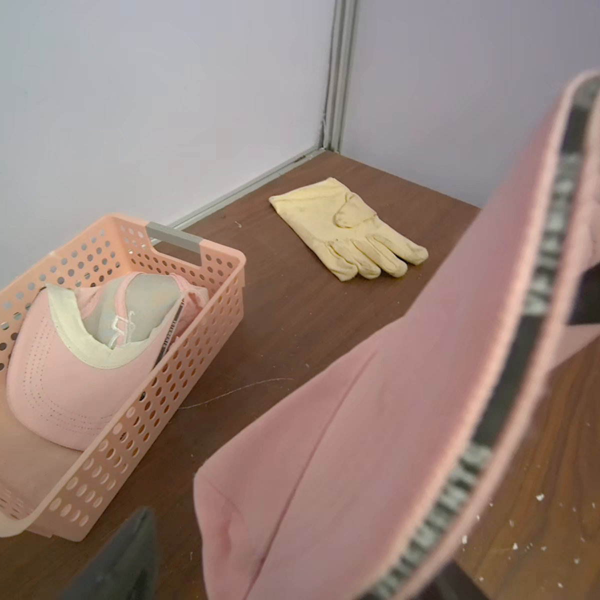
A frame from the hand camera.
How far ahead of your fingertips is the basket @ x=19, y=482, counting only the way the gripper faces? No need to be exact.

0.15 m

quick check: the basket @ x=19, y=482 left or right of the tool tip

left

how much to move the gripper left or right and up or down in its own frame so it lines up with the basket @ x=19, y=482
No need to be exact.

left by 0.22 m, down by 0.17 m

